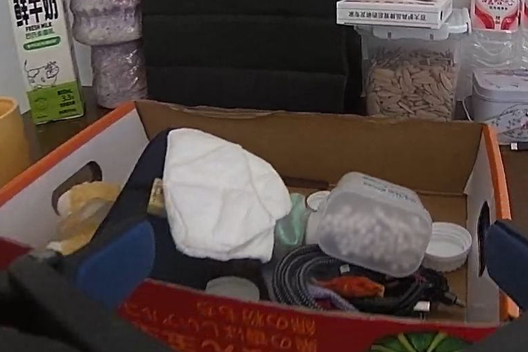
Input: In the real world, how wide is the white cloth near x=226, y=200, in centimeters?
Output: 8.0
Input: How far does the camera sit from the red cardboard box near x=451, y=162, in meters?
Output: 0.417
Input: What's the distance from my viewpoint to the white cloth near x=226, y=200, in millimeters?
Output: 298
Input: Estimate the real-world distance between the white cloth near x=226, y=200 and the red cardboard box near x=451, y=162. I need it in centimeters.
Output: 20.4
